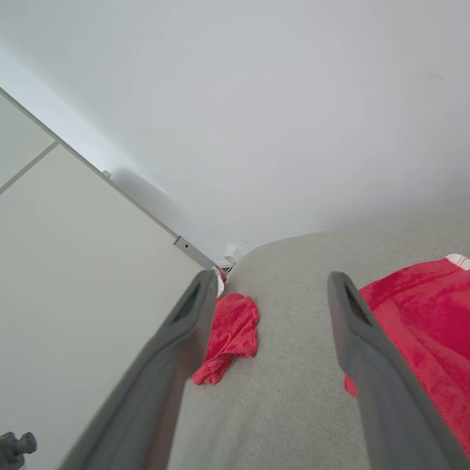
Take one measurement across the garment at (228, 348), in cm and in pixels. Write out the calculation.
True span ≈ 13.6 cm
Edge pixels: (218, 380), (246, 297)
Span in pixels = √((246 − 218)² + (380 − 297)²) = 88 px
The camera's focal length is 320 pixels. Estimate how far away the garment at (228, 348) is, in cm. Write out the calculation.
Distance = focal length × true span ÷ span in pixels = 320 × 13.6 ÷ 88 = 49.5 cm
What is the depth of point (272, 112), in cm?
67.4
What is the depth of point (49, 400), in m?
0.754
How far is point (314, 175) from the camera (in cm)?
78.3
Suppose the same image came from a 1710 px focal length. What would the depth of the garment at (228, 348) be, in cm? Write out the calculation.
Distance = focal length × true span ÷ span in pixels = 1710 × 13.6 ÷ 88 = 264.3 cm
